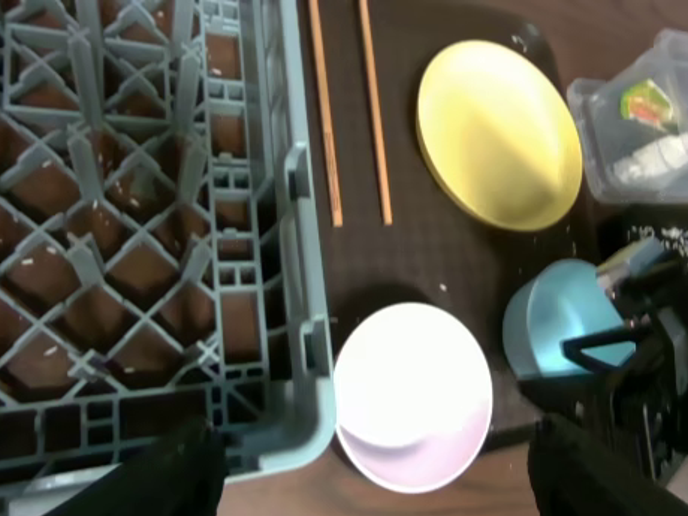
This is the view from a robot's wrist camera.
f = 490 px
TCP approach offset of the yellow plate @ (494, 120) - 40.1 cm
lateral correction for the light blue bowl @ (561, 308) - Right
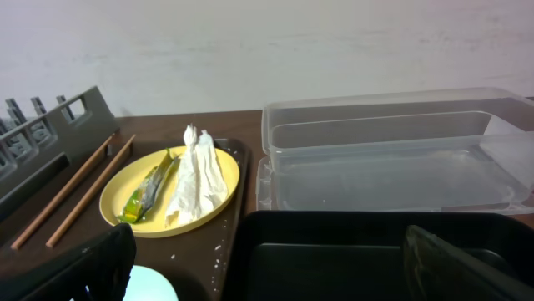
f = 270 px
TCP approach offset of the yellow plate @ (151, 229) - 17.9 cm
lateral correction for the yellow plate @ (151, 229) - Left
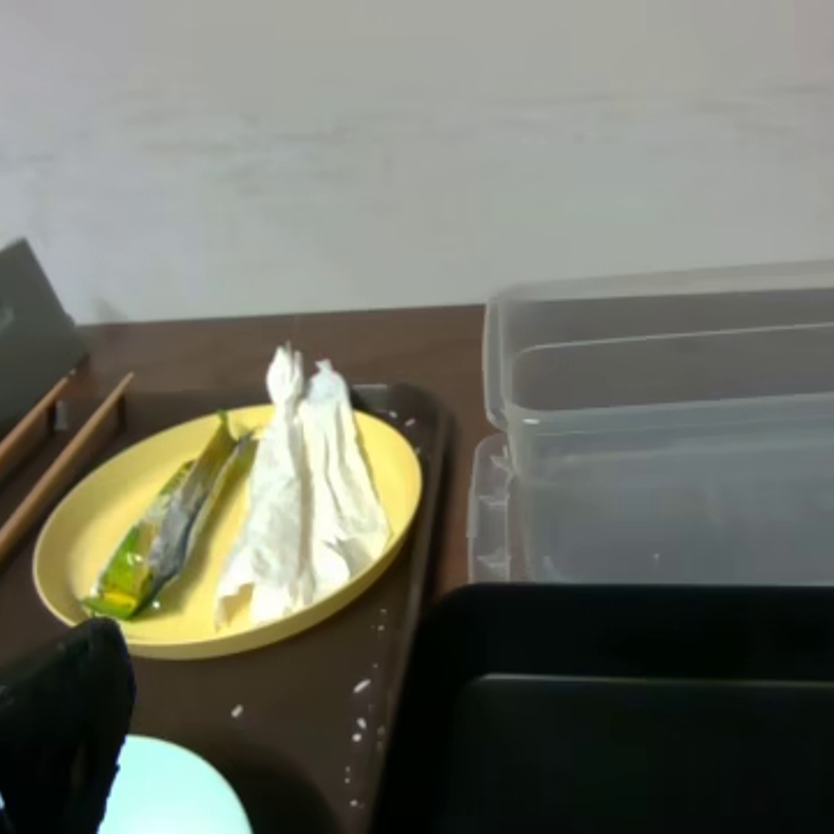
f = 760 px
TCP approach offset of the yellow plate @ (170, 633) - 18.0 cm
lateral correction for the yellow plate @ (170, 633) - Left
